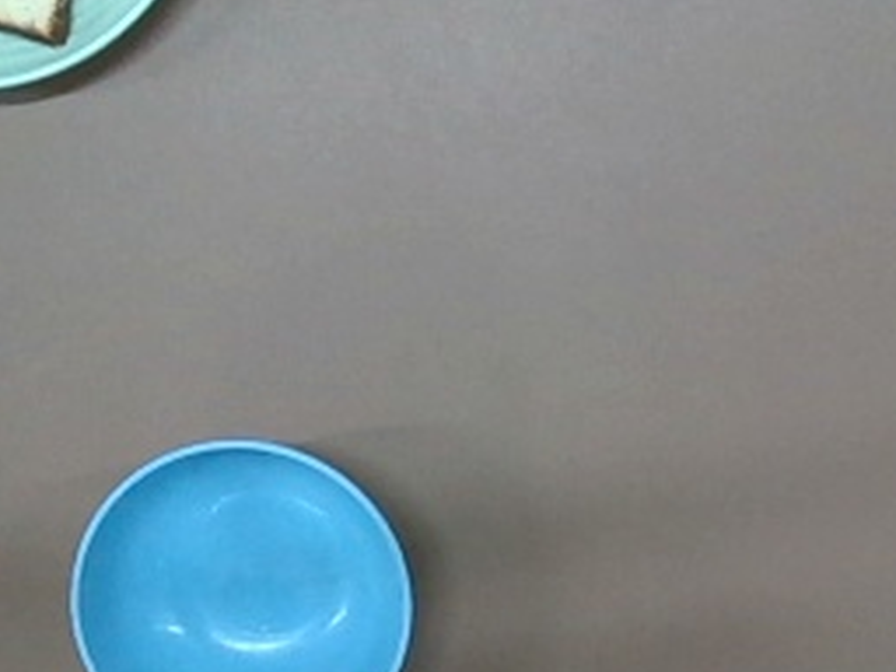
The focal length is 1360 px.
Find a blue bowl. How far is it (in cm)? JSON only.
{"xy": [243, 603], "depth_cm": 58.5}
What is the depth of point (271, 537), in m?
0.577
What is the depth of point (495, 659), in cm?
60.3
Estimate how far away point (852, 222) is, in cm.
57.0
